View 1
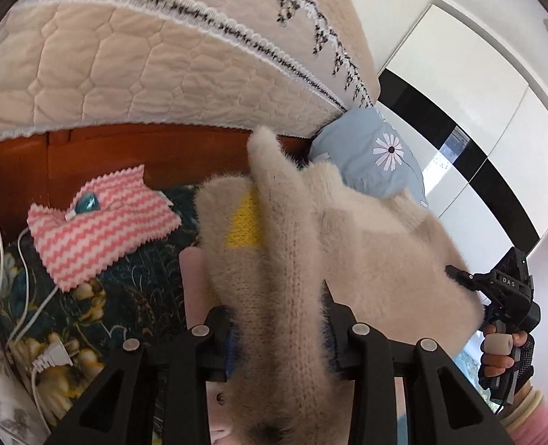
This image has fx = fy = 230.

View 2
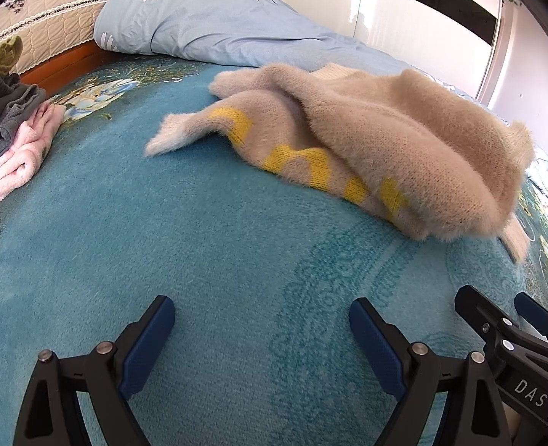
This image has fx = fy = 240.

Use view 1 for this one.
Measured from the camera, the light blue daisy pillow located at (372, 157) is 70cm away.
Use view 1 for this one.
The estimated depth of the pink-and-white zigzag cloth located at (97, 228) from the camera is 22cm.
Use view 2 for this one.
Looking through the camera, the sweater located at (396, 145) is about 12cm away.
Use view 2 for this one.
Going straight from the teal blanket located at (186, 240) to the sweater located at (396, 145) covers 14cm.
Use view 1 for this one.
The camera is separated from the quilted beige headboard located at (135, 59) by 17cm.
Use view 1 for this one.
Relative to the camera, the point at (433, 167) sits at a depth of 144cm.
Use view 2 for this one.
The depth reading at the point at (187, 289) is 11cm.
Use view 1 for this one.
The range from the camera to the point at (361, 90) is 84cm.
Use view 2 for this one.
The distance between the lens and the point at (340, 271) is 13cm.
